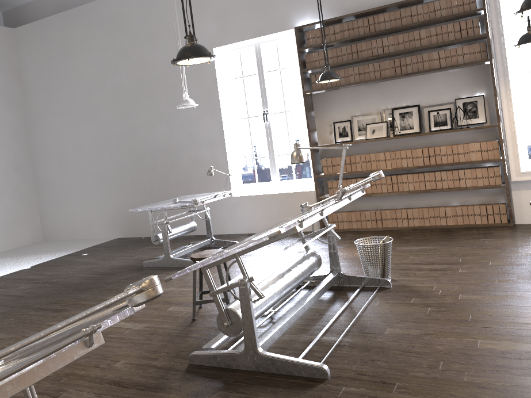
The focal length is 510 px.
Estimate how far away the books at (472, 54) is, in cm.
643.0
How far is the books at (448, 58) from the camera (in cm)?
657.0
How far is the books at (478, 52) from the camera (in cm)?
640.4
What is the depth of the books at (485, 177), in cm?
646.6
